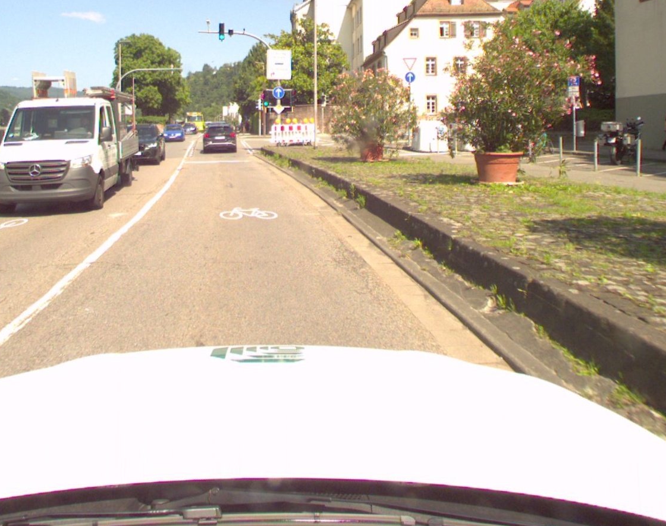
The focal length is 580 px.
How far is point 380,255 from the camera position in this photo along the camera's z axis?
6.94 metres

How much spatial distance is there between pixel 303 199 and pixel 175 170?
28.4 ft

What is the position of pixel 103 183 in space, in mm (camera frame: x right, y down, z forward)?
(-4665, -1498, 11183)

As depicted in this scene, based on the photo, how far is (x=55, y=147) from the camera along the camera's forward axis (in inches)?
393

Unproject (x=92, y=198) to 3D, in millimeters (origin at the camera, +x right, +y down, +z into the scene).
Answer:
(-4662, -1144, 10667)

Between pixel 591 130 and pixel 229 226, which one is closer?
pixel 229 226

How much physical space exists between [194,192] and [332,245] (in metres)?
6.50

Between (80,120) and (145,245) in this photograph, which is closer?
(145,245)

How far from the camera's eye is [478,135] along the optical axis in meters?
11.1

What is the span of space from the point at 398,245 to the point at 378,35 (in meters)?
50.2

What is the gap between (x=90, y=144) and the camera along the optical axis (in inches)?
410

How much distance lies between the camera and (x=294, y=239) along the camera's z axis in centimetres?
785

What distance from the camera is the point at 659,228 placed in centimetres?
636

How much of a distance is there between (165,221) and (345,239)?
127 inches

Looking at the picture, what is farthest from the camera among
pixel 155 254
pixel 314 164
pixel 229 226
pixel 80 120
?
pixel 314 164

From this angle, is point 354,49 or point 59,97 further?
point 354,49

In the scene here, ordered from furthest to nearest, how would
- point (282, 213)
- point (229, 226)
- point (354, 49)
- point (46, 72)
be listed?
point (354, 49), point (46, 72), point (282, 213), point (229, 226)

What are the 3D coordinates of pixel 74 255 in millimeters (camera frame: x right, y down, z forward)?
(-3070, -46, 6638)

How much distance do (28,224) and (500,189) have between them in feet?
24.7

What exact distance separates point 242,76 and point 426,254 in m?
64.0

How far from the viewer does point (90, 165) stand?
33.5 feet

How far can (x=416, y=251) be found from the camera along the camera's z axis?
6655 mm

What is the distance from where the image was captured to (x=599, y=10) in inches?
1364
